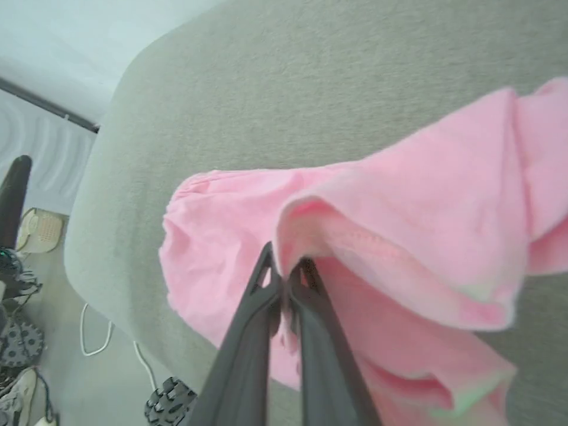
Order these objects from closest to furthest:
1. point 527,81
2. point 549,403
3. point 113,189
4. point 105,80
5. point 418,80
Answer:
point 549,403
point 527,81
point 418,80
point 113,189
point 105,80

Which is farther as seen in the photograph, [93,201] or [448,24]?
[93,201]

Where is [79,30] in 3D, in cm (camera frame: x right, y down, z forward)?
(-55.7, -49.7, 77.1)

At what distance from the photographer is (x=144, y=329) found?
29.5cm

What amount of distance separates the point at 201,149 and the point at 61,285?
158.1 cm

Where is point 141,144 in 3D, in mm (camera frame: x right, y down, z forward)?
(-195, -94, 399)

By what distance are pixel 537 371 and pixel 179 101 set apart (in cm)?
40.5

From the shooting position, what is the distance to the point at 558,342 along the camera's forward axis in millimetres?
121

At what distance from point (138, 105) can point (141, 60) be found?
16.0cm

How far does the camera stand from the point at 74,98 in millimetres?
1227

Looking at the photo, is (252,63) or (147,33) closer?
(252,63)

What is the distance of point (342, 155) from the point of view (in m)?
0.201

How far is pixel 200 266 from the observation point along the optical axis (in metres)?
0.197

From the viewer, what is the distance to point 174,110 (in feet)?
1.204

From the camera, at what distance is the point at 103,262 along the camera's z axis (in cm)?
38.7

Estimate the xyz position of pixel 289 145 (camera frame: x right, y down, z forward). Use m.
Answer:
(0.004, -0.054, 0.232)

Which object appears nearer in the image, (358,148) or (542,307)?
(542,307)

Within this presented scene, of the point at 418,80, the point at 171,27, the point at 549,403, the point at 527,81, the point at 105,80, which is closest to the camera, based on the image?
the point at 549,403

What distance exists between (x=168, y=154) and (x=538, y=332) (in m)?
0.351

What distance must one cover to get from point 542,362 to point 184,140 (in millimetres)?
339

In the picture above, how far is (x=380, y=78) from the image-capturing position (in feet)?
0.662

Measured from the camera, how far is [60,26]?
0.771 m

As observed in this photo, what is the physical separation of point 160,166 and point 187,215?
0.171 meters
